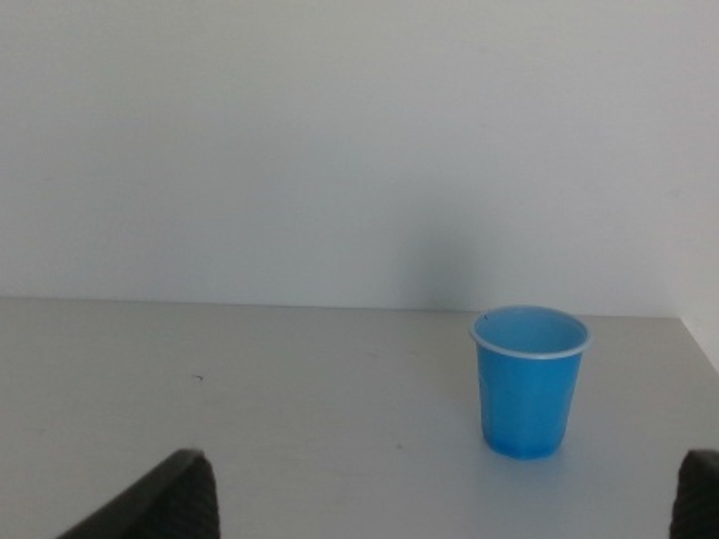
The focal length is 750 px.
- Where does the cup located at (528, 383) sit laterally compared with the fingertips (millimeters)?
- Right by 60 millimeters
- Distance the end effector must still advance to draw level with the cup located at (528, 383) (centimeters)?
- Approx. 28 centimeters
